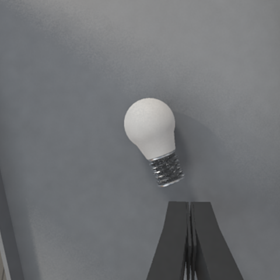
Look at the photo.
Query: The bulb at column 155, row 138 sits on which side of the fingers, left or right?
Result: left
